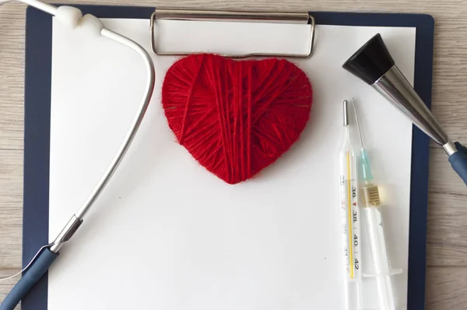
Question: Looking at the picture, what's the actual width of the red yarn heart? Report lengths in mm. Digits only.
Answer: 82

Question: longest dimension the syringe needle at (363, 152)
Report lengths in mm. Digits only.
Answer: 49

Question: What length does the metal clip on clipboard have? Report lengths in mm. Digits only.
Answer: 93

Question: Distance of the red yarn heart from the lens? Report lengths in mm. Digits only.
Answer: 344

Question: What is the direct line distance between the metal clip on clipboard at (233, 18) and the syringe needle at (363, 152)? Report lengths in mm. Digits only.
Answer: 107

